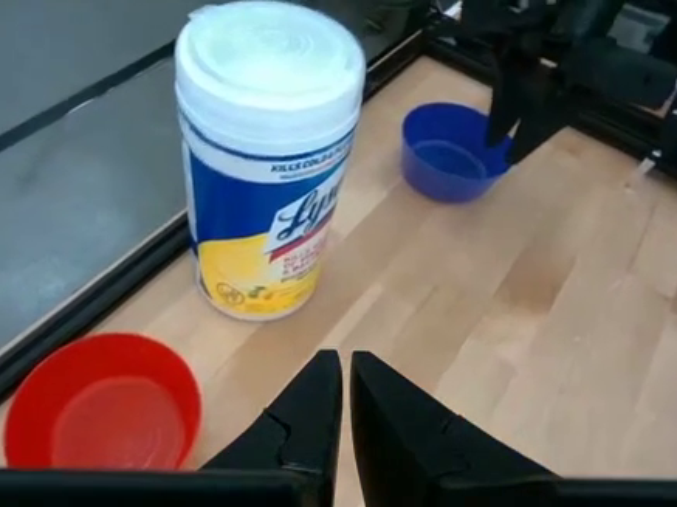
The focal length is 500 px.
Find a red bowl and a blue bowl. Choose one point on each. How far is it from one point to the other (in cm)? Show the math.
Red bowl: pixel (107, 402), depth ~ 36.4 cm
Blue bowl: pixel (440, 129), depth ~ 56.9 cm
Offset across the image ~ 40.0 cm
Depth offset = 56.9 - 36.4 = 20.5 cm
Straight-line distance = sqrt(offset across the image**2 + depth offset**2) = sqrt(40.0**2 + 20.5**2) = 44.9 cm
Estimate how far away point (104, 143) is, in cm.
178.5
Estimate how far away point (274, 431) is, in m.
0.068
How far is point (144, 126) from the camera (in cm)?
185.9
